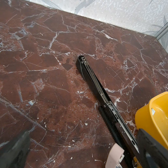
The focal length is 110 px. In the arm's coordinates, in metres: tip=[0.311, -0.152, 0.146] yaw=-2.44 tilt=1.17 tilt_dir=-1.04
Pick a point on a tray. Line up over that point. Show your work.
Tray: pixel (164, 111)
Going straight down, the gripper lands at: (52, 152)
Offset right in the image ≈ 0.334 m
Offset up in the image ≈ 0.107 m
Image right, in the arm's axes = (cos(yaw), sin(yaw)) = (cos(-2.44), sin(-2.44)) = (-0.764, -0.645)
Image up, in the arm's axes = (-sin(yaw), cos(yaw)) = (0.645, -0.764)
Move = offset right × image right + offset up × image up = 0.334 × (-0.764, -0.645) + 0.107 × (0.645, -0.764) = (-0.186, -0.297) m
Target = tip + move = (0.311, -0.152) + (-0.186, -0.297) = (0.125, -0.449) m
Length of the move = √((-0.186)² + (-0.297)²) = 0.350 m
Lined up to begin with (within 0.02 m)? 0.350 ≥ 0.02, so no
